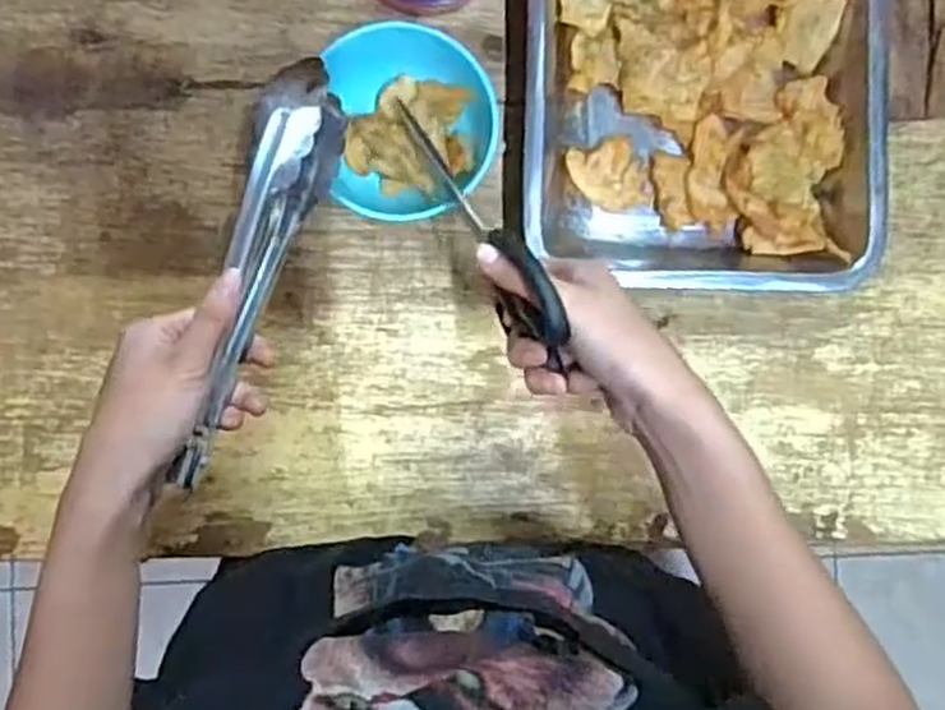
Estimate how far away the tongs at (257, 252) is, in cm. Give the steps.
Edges: (296, 61), (194, 484)
Real span ≈ 21.9 cm
Span in the image = √((296 − 194)² + (484 − 61)²) = 435 px
Focal length ≈ 900 px
Distance from the camera = focal length × real span / span in the image = 900 × 21.9 / 435 = 45.3 cm
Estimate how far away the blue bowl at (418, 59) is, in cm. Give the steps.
Edges: (409, 21), (409, 222)
Real span ≈ 12.1 cm
Span in the image = 222 − 21 = 201 px
Distance from the camera = focal length × real span / span in the image = 900 × 12.1 / 201 = 54.2 cm
